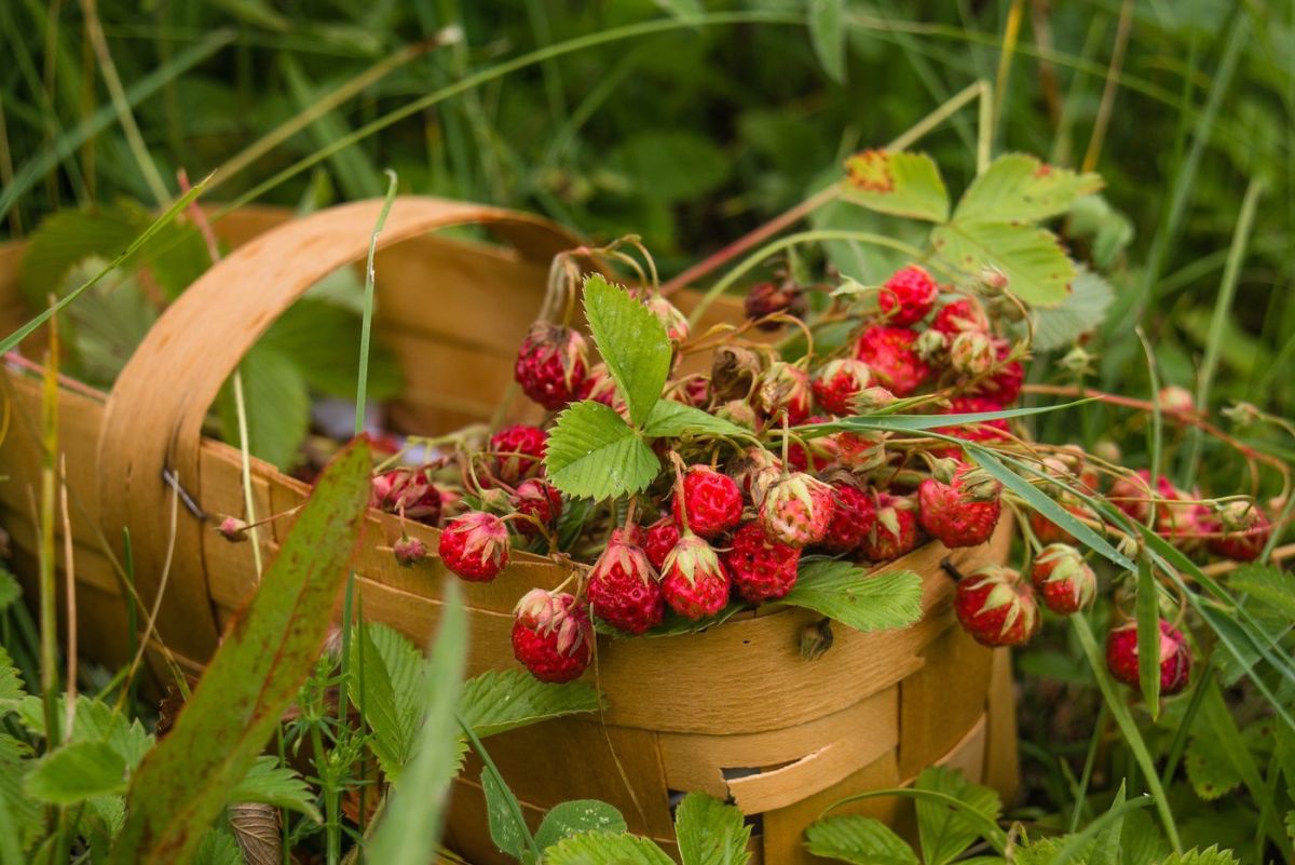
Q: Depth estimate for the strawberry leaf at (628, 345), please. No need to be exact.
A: 32cm.
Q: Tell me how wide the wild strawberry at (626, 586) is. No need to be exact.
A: 1cm.
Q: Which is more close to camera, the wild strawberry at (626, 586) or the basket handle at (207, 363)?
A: The wild strawberry.
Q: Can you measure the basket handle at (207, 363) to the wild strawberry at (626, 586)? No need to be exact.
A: 11cm.
